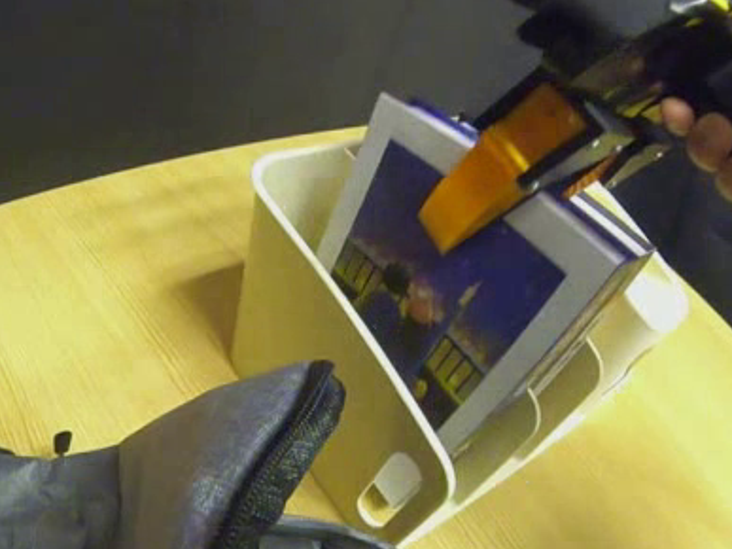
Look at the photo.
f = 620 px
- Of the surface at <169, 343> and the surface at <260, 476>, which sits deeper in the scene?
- The surface at <169, 343>
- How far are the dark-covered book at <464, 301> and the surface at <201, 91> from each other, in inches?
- 17.5 inches
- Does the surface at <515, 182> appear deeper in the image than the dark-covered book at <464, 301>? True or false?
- False
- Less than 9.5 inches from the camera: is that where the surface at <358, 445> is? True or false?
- False
